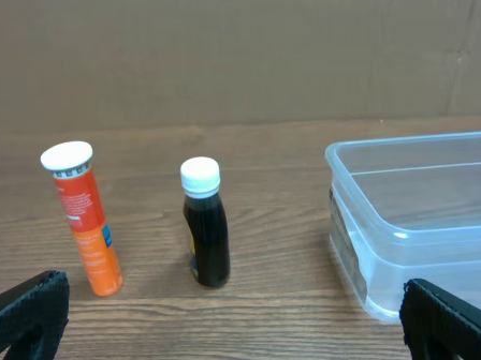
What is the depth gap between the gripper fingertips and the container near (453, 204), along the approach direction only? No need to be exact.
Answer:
The container near (453, 204) is 24cm ahead.
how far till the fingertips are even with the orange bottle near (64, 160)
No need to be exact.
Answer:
15cm along the approach axis.
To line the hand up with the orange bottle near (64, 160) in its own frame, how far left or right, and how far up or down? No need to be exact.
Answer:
Move 12cm to the left and 3cm down.
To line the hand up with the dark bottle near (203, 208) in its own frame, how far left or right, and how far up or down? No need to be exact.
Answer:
You'd move 2cm to the left and 7cm down.
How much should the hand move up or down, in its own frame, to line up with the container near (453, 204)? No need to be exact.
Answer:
Shift 12cm down.
